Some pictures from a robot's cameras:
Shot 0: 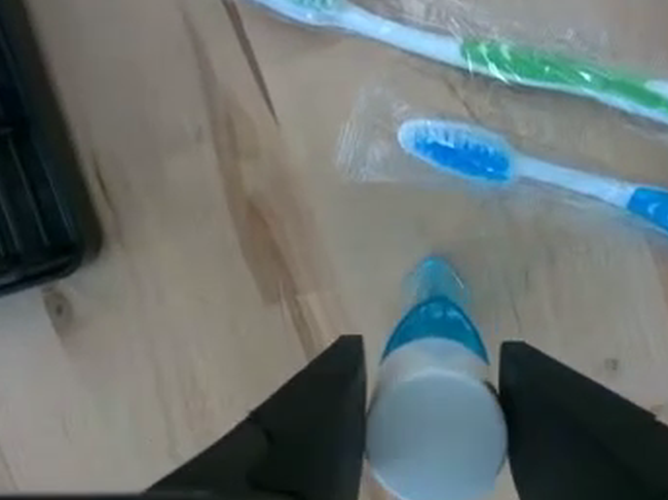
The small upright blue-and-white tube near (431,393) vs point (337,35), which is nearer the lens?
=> the small upright blue-and-white tube near (431,393)
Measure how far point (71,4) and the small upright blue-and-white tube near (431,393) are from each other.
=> 163 millimetres
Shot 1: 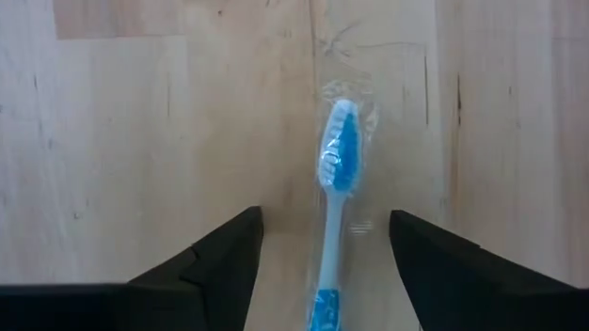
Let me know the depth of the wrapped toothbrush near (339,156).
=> 103 millimetres
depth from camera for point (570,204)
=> 109 millimetres
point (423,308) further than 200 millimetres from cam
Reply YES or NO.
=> NO
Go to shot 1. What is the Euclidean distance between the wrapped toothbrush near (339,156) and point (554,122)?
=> 79 millimetres
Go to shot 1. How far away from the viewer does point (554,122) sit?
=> 107 millimetres
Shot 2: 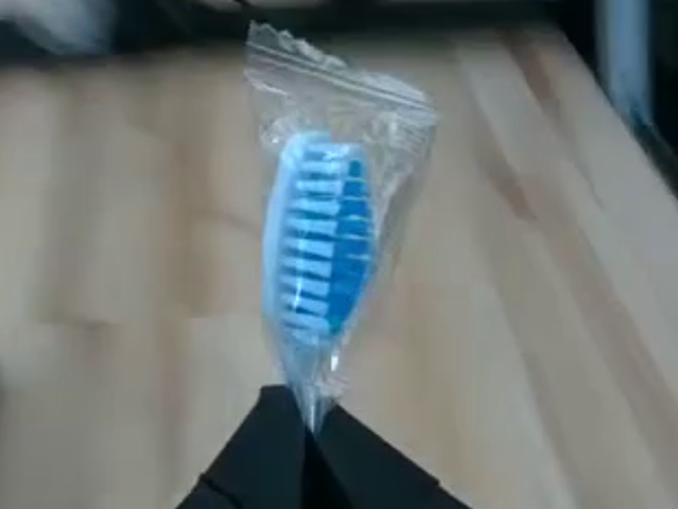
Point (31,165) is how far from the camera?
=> 446 millimetres
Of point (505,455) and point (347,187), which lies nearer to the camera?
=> point (347,187)
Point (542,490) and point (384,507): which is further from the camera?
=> point (542,490)
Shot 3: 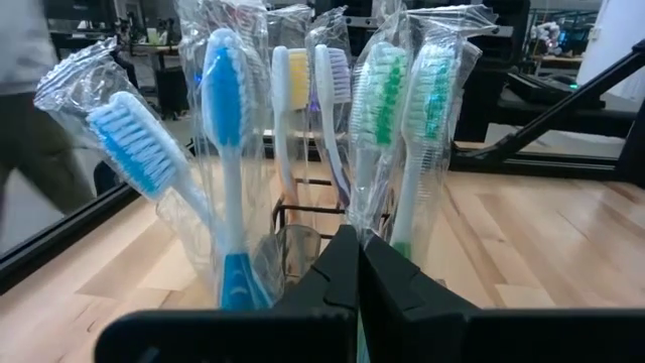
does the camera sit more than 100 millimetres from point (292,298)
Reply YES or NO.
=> NO
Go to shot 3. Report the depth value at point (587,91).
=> 485 millimetres
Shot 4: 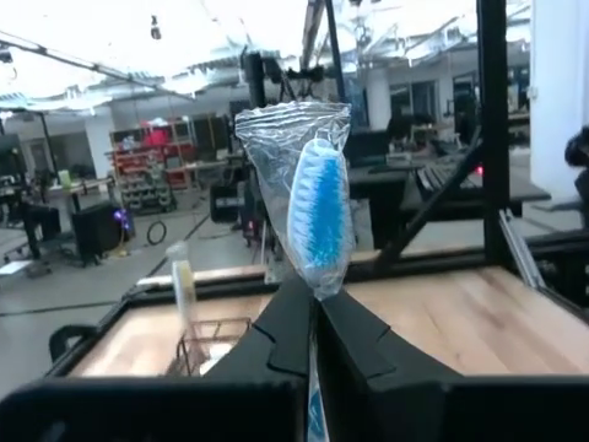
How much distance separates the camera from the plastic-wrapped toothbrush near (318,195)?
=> 105 millimetres
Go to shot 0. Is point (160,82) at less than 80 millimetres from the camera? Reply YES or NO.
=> NO
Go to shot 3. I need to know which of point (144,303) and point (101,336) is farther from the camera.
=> point (144,303)
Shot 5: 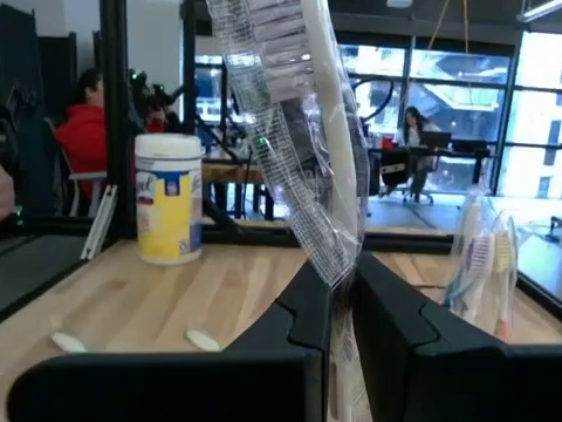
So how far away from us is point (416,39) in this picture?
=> 4415 millimetres
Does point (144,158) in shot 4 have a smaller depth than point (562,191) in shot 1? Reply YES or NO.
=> NO
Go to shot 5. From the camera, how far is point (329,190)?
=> 92 millimetres
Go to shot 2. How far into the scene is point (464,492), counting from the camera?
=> 335 millimetres
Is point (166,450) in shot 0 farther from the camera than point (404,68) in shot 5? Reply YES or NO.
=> NO
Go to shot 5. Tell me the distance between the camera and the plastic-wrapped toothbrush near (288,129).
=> 88 millimetres
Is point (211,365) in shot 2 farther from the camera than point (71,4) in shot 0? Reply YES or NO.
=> YES
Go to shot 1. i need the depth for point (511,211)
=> 108 millimetres
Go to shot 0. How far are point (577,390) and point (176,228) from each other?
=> 140 millimetres
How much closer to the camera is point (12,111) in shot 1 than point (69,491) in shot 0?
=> 107 millimetres
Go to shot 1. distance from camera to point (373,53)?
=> 105 millimetres
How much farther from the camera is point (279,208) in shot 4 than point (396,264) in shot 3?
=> 37 millimetres
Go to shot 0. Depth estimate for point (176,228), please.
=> 194 millimetres
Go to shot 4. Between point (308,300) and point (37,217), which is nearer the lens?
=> point (308,300)
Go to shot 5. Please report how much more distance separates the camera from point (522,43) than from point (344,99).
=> 4180 millimetres
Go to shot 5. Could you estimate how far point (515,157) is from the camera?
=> 4566 millimetres
